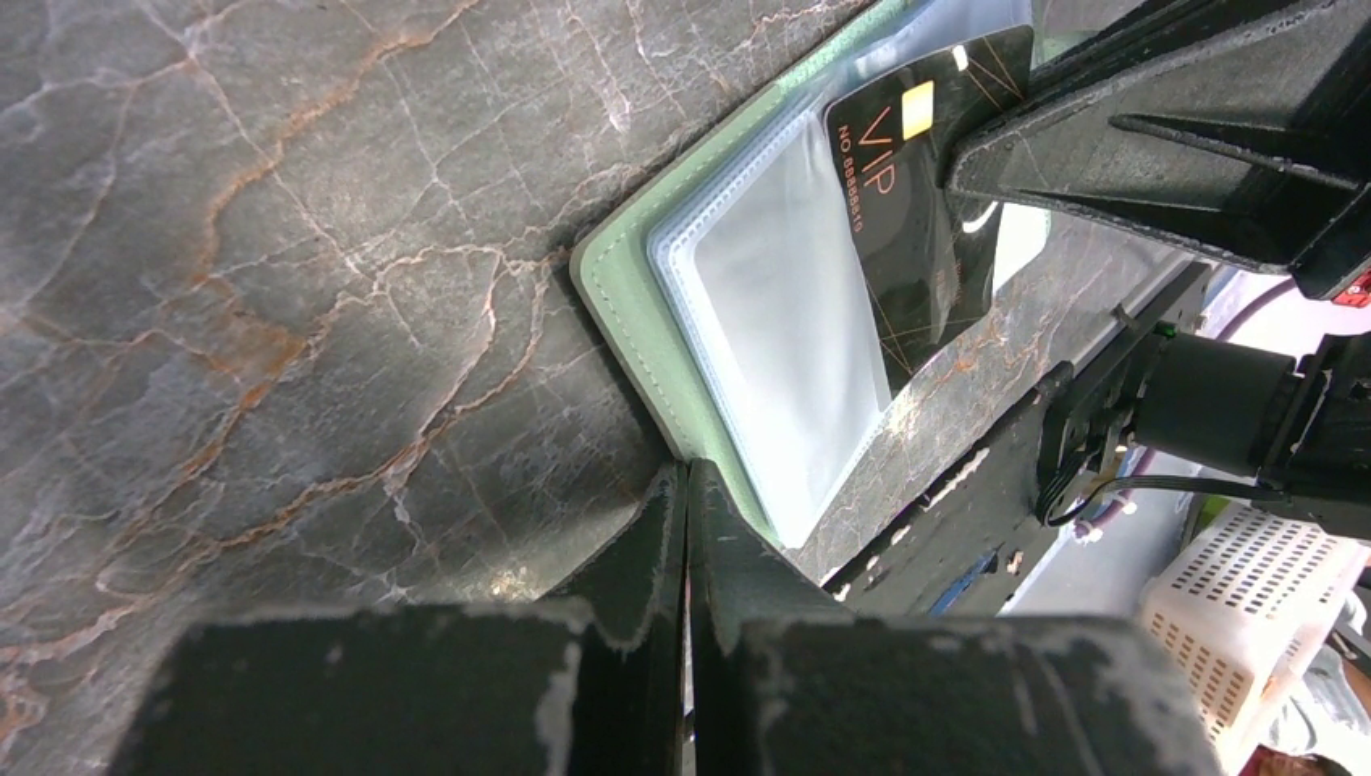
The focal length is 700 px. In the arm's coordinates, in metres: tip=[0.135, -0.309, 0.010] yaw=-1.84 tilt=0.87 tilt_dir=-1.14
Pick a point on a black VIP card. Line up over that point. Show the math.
Black VIP card: at (925, 233)
Where the gripper would land: (674, 470)
Offset right in the picture: about 0.074 m
Offset up in the picture: about 0.045 m
Picture right, in the arm's axes = (cos(yaw), sin(yaw)) = (cos(-1.84), sin(-1.84)) = (-0.266, -0.964)
Picture up, in the arm's axes = (-sin(yaw), cos(yaw)) = (0.964, -0.266)
Move = offset right * picture right + offset up * picture up = 0.074 * (-0.266, -0.964) + 0.045 * (0.964, -0.266) = (0.024, -0.083) m
Target = tip + move = (0.135, -0.309) + (0.024, -0.083) = (0.159, -0.392) m
Length of the move = sqrt(0.024^2 + (-0.083)^2) = 0.086 m
Lined up before the move (within 0.02 m)? 0.086 >= 0.02, so no
